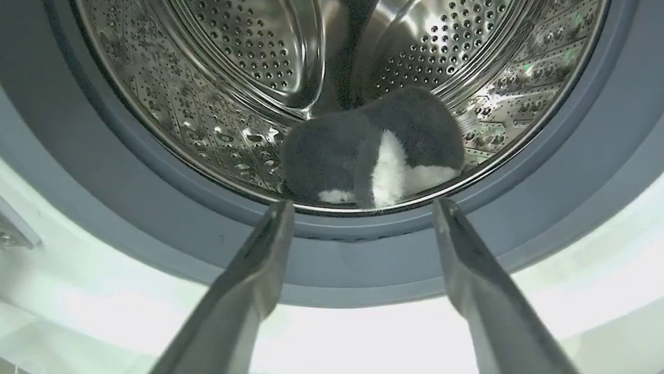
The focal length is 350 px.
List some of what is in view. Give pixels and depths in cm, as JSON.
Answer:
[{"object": "gasket", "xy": [11, 120], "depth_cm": 16.7}]

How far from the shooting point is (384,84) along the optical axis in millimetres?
549

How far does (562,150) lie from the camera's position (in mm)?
196

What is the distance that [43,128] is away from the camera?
0.587ft

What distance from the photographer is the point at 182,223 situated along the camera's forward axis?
0.25 meters

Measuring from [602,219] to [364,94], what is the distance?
42.3 centimetres

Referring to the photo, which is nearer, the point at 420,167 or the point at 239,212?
the point at 239,212

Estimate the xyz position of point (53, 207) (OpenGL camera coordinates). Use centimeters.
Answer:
(-15.4, -1.2, -20.6)

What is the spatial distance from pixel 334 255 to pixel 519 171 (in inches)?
5.94

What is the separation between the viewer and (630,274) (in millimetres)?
210

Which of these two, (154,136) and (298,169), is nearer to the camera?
(154,136)

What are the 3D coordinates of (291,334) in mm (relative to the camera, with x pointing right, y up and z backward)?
(-34, -123, -293)

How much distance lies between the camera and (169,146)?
0.904 ft

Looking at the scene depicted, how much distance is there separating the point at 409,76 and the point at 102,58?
0.42m

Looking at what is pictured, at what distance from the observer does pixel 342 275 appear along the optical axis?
10.15 inches

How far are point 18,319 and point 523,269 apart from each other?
13.80 inches

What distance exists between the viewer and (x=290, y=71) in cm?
53.1

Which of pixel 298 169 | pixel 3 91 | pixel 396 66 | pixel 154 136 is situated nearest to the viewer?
pixel 3 91
